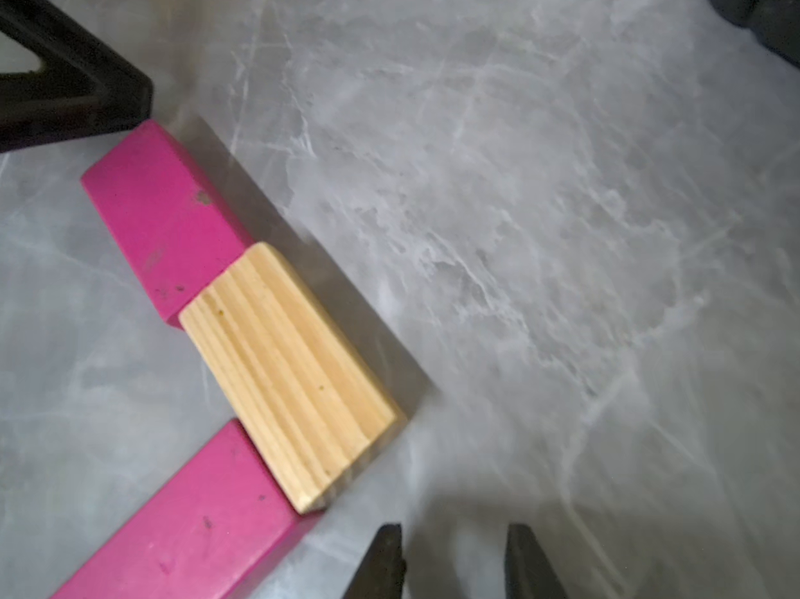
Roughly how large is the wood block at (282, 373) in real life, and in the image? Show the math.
True span ≈ 6.1 cm
Opposite edges: (212, 281), (358, 472)
Span in pixels = √((358 − 212)² + (472 − 281)²) = 240 px
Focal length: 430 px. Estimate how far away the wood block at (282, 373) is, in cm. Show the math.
Depth = focal length × true span ÷ span in pixels = 430 × 6.1 ÷ 240 = 10.9 cm
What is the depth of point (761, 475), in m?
0.096
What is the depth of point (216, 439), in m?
0.102
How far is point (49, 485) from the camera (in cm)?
12.1
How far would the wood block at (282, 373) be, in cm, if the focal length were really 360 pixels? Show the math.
Depth = focal length × true span ÷ span in pixels = 360 × 6.1 ÷ 240 = 9.2 cm
